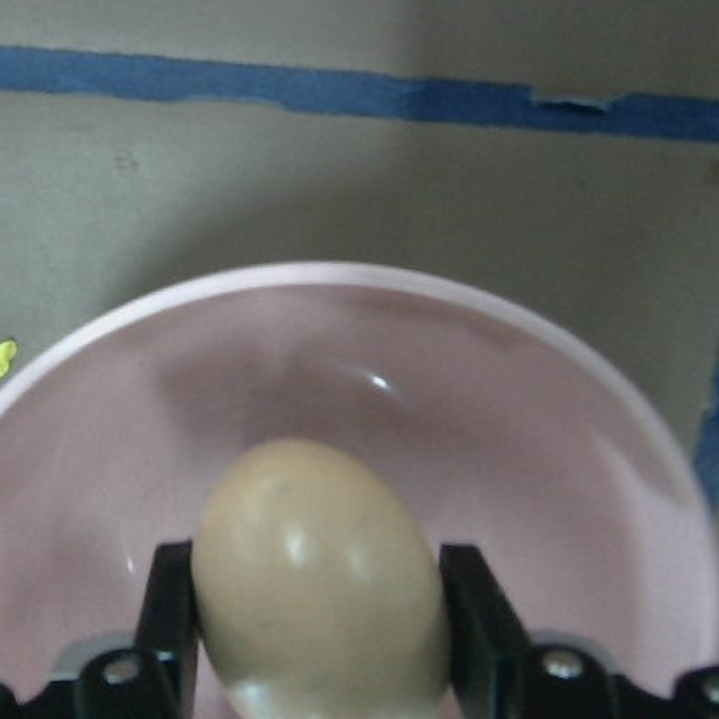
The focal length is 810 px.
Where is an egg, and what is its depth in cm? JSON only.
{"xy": [320, 596], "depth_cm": 12.7}
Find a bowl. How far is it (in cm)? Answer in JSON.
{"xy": [520, 448], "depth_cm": 18.4}
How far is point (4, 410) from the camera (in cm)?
13.5
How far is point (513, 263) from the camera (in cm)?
19.8
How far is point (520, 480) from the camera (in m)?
0.187
